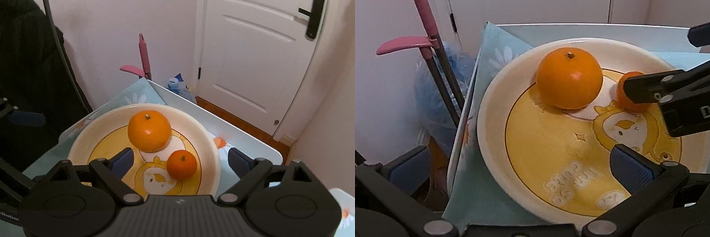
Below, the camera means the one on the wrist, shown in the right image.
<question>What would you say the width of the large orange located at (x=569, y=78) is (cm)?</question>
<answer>6.0cm</answer>
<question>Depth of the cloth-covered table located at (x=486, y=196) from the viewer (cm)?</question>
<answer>20.1cm</answer>
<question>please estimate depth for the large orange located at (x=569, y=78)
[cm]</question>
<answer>23.1cm</answer>
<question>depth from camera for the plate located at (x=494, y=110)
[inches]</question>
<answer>9.4in</answer>
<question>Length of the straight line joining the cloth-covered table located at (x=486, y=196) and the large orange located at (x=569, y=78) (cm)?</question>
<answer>11.6cm</answer>
